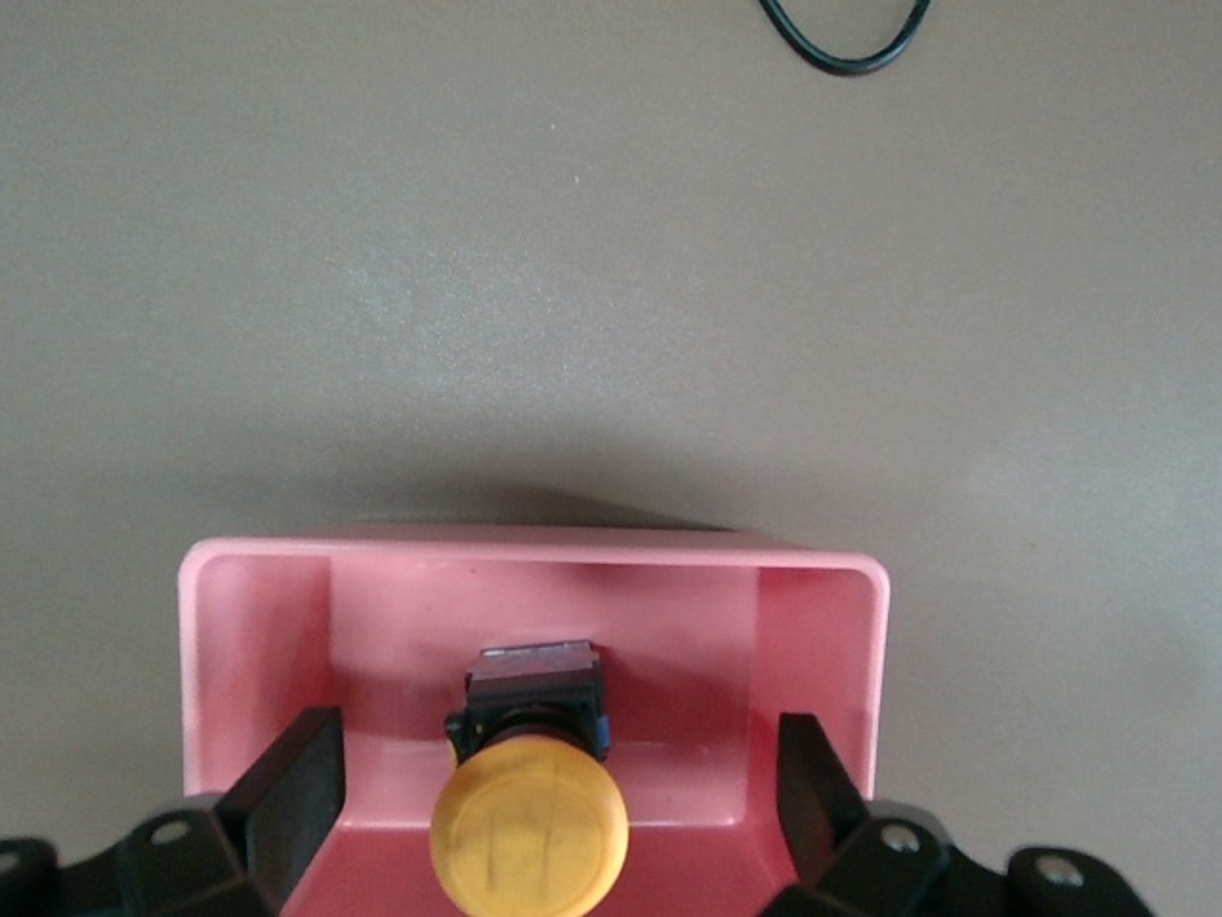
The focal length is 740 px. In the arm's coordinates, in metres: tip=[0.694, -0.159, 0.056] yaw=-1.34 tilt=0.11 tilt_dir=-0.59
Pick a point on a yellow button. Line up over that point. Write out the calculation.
Yellow button: at (527, 835)
Going straight down, the gripper lands at: (567, 730)
Error right in the image ≈ -0.009 m
Error up in the image ≈ -0.010 m
Image right, in the arm's axes = (cos(yaw), sin(yaw)) = (cos(-1.34), sin(-1.34)) = (0.229, -0.973)
Image up, in the arm's axes = (-sin(yaw), cos(yaw)) = (0.973, 0.229)
Move = error right * image right + error up * image up = -0.009 * (0.229, -0.973) + (-0.010) * (0.973, 0.229) = (-0.012, 0.006) m
Target = tip + move = (0.694, -0.159) + (-0.012, 0.006) = (0.682, -0.153) m
Distance to move = sqrt((-0.012)^2 + 0.006^2) = 0.013 m
Lined up to begin with (within 0.02 m)? 0.013 < 0.02, so yes
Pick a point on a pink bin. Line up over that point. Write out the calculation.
Pink bin: at (722, 631)
Going straight down, the gripper lands at: (567, 730)
Error right in the image ≈ 0.047 m
Error up in the image ≈ 0.005 m
Image right, in the arm's axes = (cos(yaw), sin(yaw)) = (cos(-1.34), sin(-1.34)) = (0.229, -0.973)
Image up, in the arm's axes = (-sin(yaw), cos(yaw)) = (0.973, 0.229)
Move = error right * image right + error up * image up = 0.047 * (0.229, -0.973) + 0.005 * (0.973, 0.229) = (0.016, -0.045) m
Target = tip + move = (0.694, -0.159) + (0.016, -0.045) = (0.710, -0.204) m
Distance to move = sqrt(0.016^2 + (-0.045)^2) = 0.048 m
Lined up to begin with (within 0.02 m)? 0.048 >= 0.02, so no
